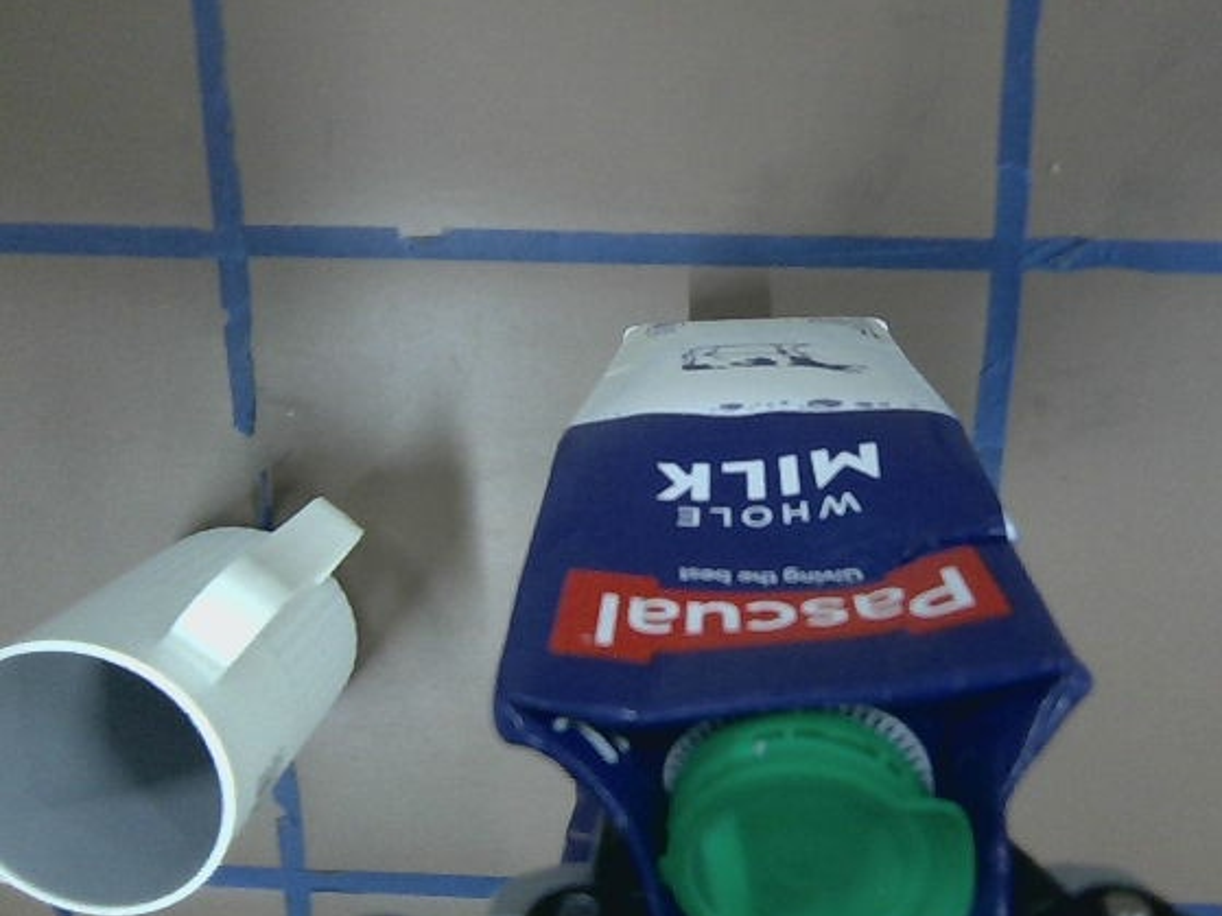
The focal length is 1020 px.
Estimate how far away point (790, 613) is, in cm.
13.5
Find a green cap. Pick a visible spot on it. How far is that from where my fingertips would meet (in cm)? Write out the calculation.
Where the fingertips would meet: pixel (778, 814), depth ≈ 16.0 cm
Green cap: pixel (814, 851), depth ≈ 11.4 cm
Ahead = object depth - fingertip depth = 11.4 - 16.0 = -4.6 cm
Right of the fingertips ≈ 0.1 cm
Down from the fingertips ≈ -1.2 cm
Distance = √(ahead² + right² + down²) = √((-4.6)² + 0.1² + (-1.2)²) = 4.8 cm
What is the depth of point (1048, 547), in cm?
33.7
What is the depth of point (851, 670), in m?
0.124
